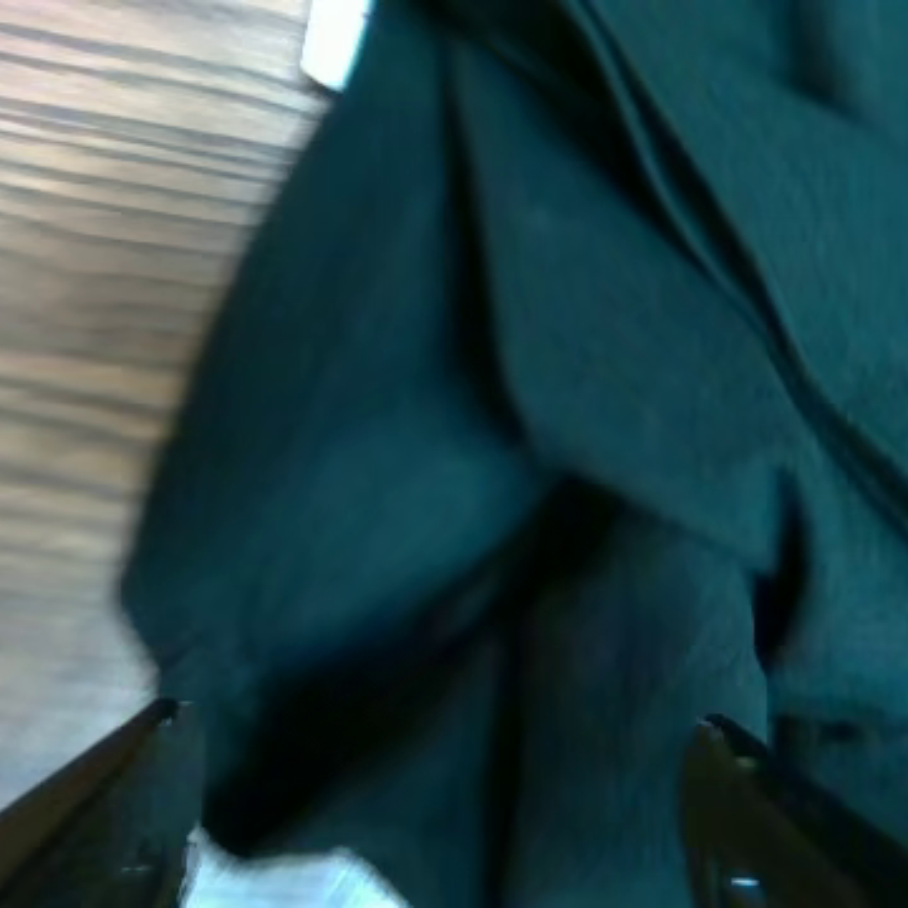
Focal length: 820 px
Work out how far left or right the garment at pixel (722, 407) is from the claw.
About 1.9 in to the right, I think.
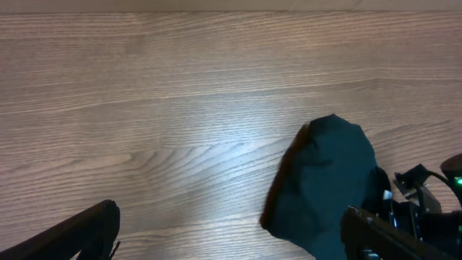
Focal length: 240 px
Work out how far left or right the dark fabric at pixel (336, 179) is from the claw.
About 6.7 in to the right, I think.
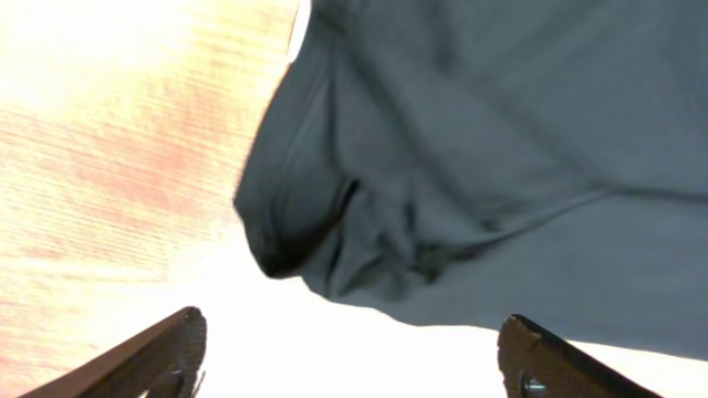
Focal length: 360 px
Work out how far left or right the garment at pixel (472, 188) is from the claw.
About 3.1 in to the right, I think.
